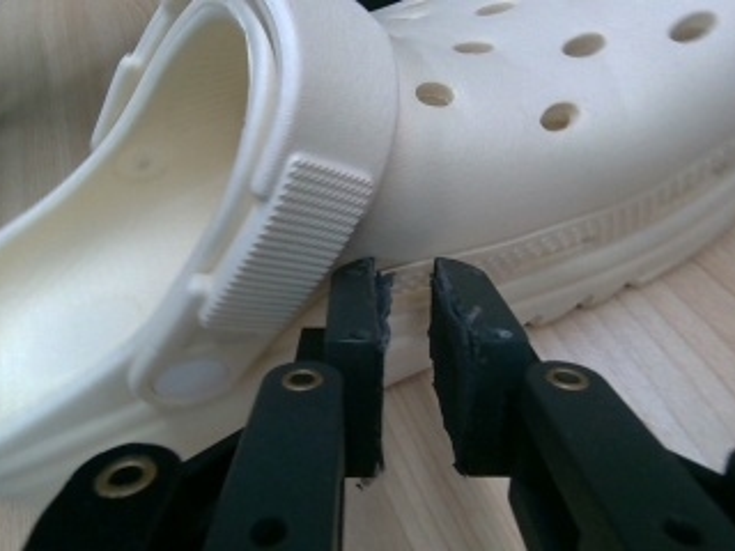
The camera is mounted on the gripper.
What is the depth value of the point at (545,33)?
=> 0.116m from the camera.
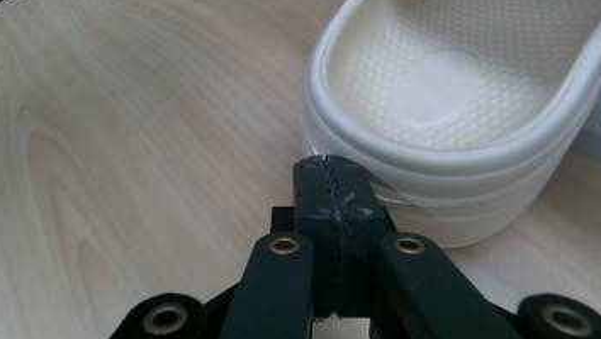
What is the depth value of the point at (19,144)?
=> 0.207m from the camera.
